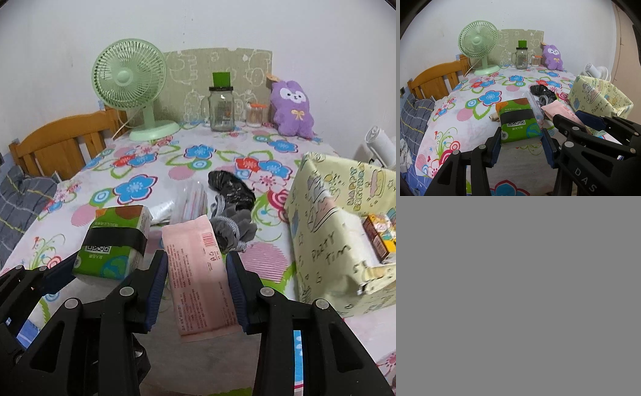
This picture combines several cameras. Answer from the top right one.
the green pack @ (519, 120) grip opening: 0.05 m.
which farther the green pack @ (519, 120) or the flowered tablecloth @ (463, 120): The flowered tablecloth.
